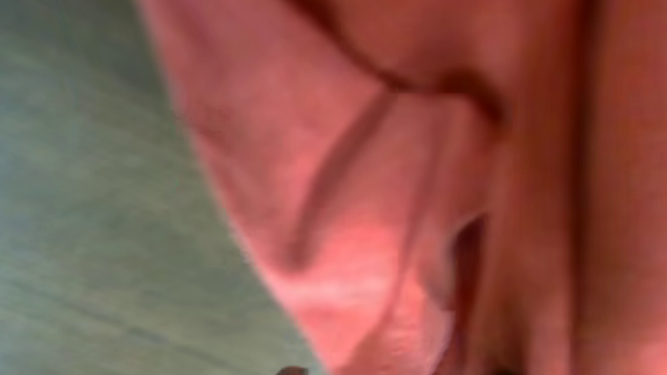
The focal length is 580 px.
How far is the point at (610, 282) from where the picture was taken in cm?

11.6

the depth at the point at (11, 20) in cm?

11.8

What depth would a depth sensor at the camera report for the point at (585, 239) in cm?

11.4

